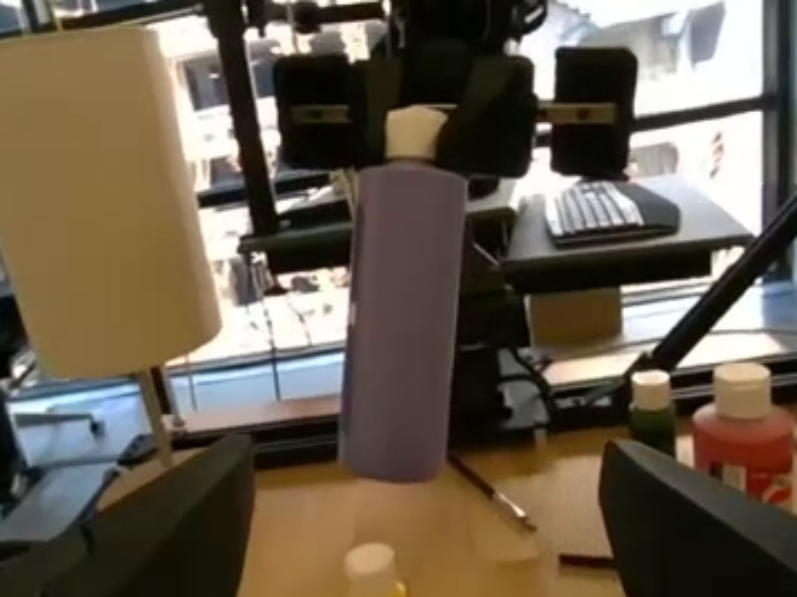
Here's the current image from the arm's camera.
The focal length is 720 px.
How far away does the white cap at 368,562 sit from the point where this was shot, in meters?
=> 0.390 meters
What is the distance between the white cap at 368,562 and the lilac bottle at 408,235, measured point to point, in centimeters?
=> 18.5 centimeters
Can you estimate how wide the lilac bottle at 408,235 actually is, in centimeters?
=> 4.8 centimeters
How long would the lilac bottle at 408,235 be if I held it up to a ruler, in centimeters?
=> 16.6 centimeters
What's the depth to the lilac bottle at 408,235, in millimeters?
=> 310 millimeters
